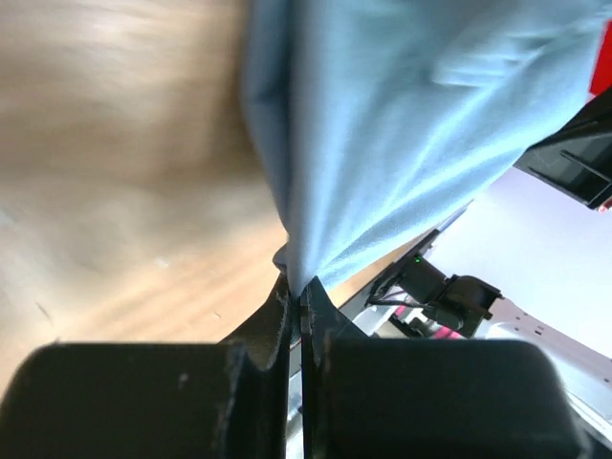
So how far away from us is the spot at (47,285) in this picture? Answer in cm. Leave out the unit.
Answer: 11.3
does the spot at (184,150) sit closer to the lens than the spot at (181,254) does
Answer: yes
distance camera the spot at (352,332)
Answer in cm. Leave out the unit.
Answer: 8.7
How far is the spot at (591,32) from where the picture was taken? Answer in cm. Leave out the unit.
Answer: 22.2
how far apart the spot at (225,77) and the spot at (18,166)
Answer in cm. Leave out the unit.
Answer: 5.9
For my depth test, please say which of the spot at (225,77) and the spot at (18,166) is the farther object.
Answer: spot at (225,77)
